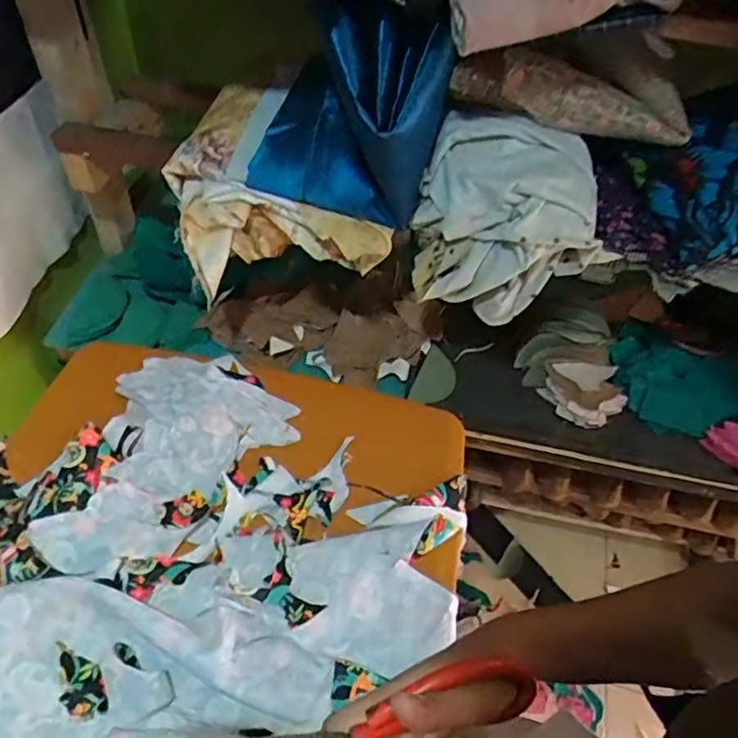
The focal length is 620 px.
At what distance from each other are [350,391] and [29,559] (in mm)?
355

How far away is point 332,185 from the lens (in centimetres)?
64.6

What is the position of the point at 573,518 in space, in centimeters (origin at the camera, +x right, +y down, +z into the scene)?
(39.2, 28.6, 119.5)

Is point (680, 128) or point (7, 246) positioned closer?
point (680, 128)

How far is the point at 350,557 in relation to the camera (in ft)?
1.881

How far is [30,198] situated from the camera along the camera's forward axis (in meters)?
0.864

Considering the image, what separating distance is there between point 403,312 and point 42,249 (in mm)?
535

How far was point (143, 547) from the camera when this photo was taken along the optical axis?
0.570 meters

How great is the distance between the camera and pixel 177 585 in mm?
555

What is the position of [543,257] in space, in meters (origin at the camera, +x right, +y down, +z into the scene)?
(0.179, -0.114, 0.638)

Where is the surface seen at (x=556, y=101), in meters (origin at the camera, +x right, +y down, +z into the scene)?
(0.186, -0.266, 0.619)

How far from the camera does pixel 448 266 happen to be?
2.212 feet

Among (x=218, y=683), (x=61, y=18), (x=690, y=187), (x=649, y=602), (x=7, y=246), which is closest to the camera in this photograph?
(x=649, y=602)

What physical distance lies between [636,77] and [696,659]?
528 mm

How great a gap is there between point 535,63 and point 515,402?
420 mm

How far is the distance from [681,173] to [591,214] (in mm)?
106

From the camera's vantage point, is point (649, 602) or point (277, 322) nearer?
point (649, 602)

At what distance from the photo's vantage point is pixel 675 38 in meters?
0.536

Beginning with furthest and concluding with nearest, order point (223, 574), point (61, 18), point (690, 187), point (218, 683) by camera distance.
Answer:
point (61, 18)
point (690, 187)
point (223, 574)
point (218, 683)

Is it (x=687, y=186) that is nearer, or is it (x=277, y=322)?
(x=687, y=186)

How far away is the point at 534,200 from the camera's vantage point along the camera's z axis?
0.600 metres

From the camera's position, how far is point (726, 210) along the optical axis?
1.955 ft

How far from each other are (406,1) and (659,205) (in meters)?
0.319
